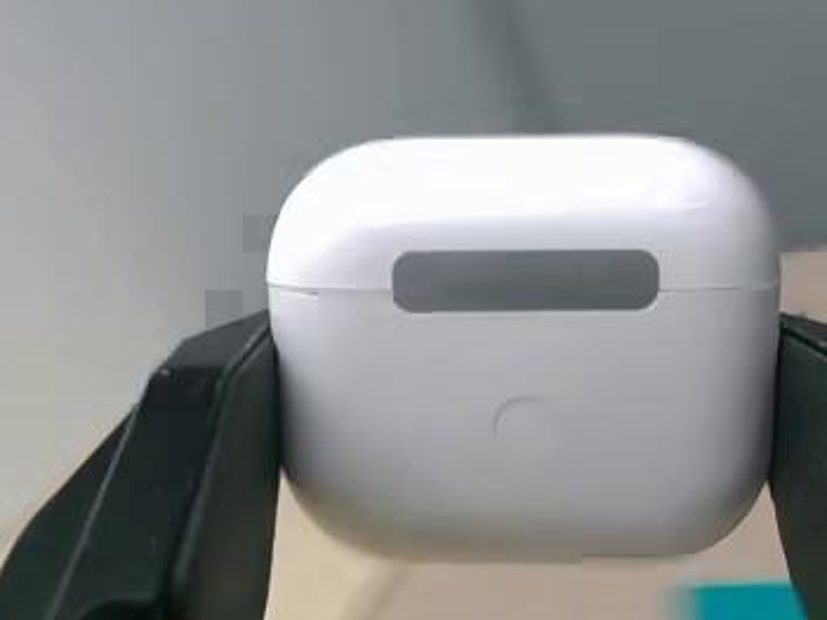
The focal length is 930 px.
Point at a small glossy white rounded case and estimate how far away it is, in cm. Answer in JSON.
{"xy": [521, 324], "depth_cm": 8.7}
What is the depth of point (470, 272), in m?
0.086
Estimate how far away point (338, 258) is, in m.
0.086
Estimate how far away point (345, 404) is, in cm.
8.9
